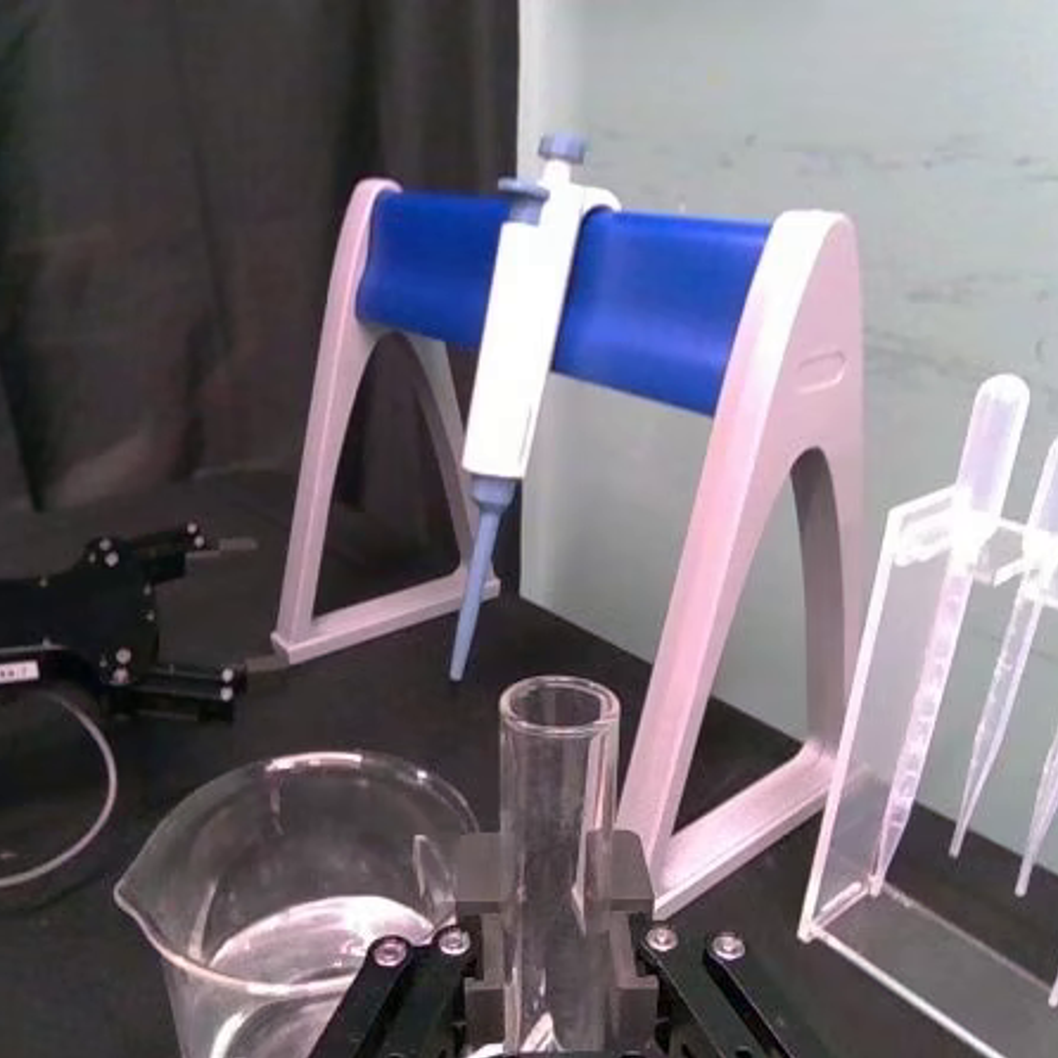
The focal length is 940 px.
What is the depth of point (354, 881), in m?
0.32
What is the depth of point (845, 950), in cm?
37.5
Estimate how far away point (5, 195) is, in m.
0.70
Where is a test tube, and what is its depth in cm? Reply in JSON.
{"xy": [561, 902], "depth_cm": 14.3}
